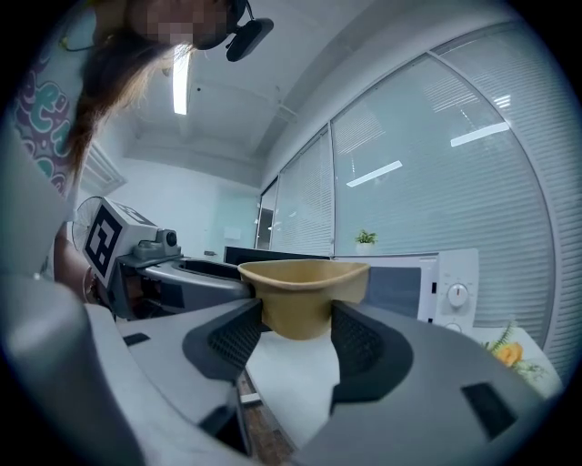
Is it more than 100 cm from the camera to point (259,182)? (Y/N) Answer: Y
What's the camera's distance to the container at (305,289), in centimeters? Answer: Estimated at 8.7 cm.
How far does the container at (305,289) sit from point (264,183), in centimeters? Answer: The distance is about 270.5 cm.
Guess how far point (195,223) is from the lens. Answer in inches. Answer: About 82.9 in.
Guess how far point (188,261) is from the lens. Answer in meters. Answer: Its depth is about 0.152 m.
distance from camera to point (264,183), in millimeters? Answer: I'd say 2527 mm.
